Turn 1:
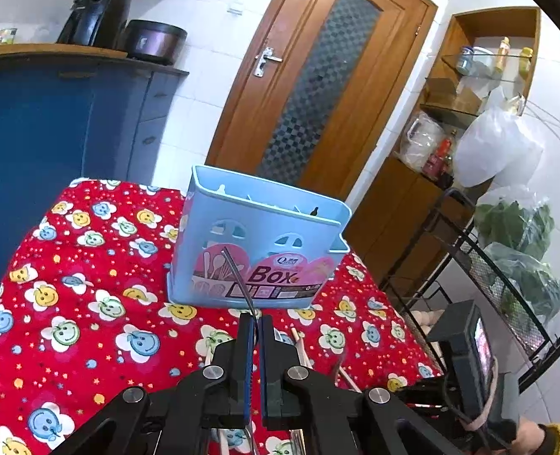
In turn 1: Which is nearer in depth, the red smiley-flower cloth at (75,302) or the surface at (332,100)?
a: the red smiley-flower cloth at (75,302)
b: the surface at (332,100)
a
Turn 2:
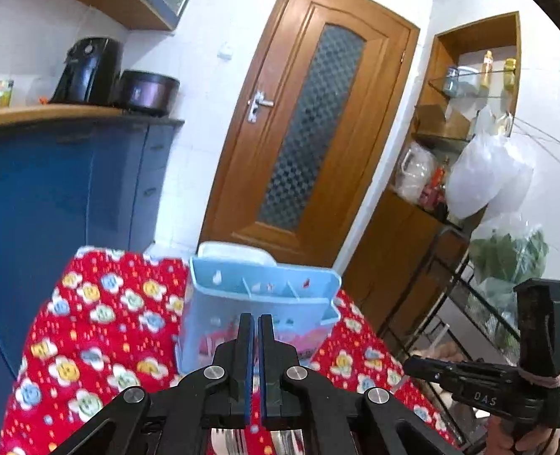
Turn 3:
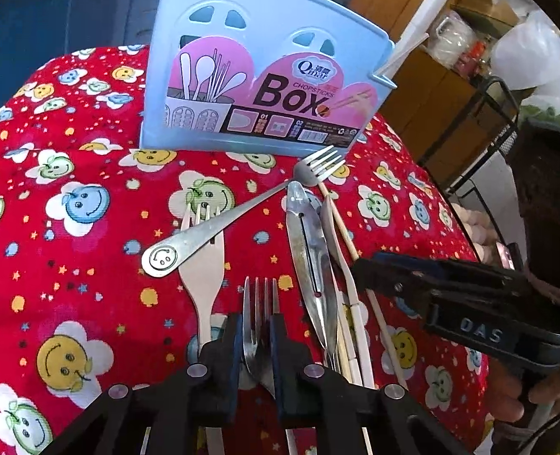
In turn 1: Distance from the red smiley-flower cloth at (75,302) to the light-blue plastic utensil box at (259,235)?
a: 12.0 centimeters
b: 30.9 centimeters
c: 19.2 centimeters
c
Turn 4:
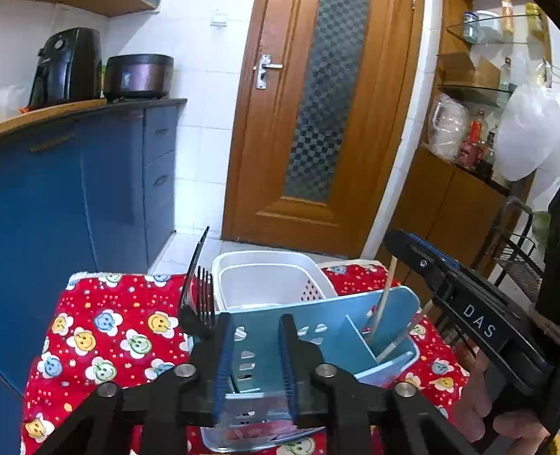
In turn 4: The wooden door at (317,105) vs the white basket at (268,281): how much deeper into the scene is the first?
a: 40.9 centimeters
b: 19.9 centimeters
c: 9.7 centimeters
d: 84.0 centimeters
d
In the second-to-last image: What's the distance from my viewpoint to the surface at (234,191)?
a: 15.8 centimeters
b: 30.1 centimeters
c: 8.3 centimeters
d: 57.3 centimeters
a
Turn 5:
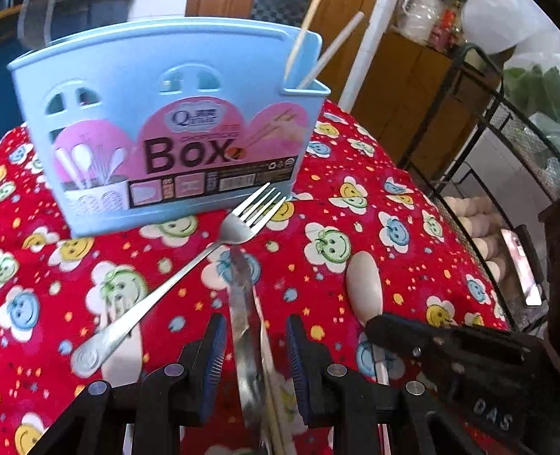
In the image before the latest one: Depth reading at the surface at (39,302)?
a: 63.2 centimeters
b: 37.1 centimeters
b
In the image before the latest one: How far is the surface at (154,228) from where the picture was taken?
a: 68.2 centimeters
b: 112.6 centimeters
b
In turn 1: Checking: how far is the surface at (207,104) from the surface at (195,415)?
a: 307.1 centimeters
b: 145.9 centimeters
b
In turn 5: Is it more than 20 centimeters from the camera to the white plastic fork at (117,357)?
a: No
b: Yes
a
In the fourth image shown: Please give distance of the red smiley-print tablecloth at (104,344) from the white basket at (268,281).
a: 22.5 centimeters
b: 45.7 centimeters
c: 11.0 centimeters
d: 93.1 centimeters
a
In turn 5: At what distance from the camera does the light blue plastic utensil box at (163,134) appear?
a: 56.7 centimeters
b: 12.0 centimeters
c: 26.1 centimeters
b
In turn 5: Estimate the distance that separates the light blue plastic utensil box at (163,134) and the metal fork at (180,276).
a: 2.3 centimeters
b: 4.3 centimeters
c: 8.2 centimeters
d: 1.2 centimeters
c
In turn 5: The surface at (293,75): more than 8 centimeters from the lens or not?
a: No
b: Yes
b
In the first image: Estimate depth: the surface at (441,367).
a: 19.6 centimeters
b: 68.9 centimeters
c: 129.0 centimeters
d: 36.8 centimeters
d
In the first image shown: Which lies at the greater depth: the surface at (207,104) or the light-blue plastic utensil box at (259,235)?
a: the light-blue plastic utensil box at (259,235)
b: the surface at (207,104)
b
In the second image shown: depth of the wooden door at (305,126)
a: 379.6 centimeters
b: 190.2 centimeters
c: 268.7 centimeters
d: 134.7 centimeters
d
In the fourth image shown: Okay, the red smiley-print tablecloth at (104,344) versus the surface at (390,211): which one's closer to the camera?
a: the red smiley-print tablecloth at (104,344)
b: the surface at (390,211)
a
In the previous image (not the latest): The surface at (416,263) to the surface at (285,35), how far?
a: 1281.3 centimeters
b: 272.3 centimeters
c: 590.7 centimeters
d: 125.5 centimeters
d
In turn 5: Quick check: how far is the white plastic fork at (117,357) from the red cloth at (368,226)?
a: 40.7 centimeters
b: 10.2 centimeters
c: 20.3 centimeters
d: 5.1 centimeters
c
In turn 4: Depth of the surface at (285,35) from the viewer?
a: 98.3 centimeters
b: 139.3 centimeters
a
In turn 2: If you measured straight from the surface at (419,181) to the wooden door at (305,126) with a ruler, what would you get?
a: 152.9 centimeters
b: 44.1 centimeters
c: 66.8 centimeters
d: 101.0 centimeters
c
